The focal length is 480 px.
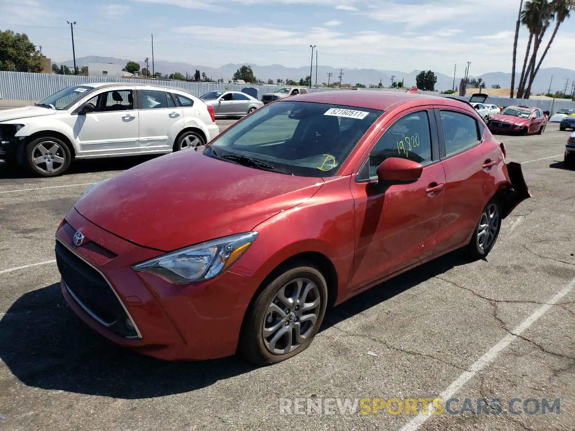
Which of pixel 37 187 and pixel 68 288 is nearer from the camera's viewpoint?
pixel 68 288

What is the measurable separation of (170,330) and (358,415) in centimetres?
120

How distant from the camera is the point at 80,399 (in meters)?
2.79

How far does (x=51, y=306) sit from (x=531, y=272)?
15.5ft

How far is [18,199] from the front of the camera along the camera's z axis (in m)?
6.95

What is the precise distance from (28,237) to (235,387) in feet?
11.8

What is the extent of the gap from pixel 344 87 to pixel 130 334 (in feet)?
250

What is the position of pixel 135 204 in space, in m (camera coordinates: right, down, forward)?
(-1.00, -0.07, 3.14)

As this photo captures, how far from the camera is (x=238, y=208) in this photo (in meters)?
2.98

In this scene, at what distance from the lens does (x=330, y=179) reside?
3.42 meters

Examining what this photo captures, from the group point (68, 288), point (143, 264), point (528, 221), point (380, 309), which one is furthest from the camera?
point (528, 221)

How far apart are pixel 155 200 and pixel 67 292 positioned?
0.90m

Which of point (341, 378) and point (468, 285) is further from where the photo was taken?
point (468, 285)

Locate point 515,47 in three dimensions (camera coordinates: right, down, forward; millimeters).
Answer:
(24716, -18240, 52062)

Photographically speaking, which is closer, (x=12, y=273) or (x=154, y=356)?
(x=154, y=356)

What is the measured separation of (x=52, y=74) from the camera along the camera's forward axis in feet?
115

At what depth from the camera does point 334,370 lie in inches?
127

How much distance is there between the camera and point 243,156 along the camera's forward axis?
12.8ft

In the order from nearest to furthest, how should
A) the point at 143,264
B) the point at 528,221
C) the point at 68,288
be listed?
the point at 143,264
the point at 68,288
the point at 528,221

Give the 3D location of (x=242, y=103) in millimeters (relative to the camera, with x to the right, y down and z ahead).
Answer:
(-2436, -6047, 25906)

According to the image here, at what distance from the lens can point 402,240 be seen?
3.93 m

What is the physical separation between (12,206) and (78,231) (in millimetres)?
4266

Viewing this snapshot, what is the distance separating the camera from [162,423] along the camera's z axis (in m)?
2.64
